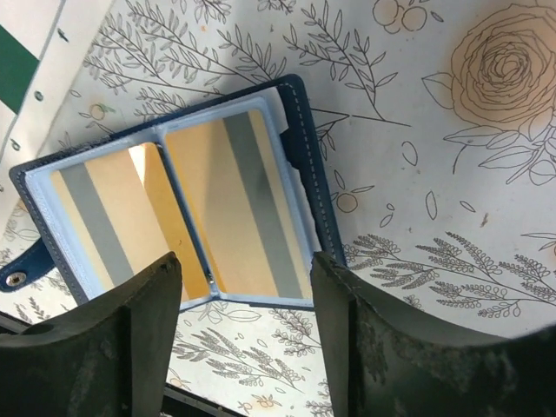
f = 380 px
Prompt: Tool tip moves 23 mm along its heading. Still short of the card holder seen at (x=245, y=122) afterwards?
Response: yep

Prompt: Determine whether the gripper is lined up with the card holder to a tolerance of 18 mm.
Response: nope

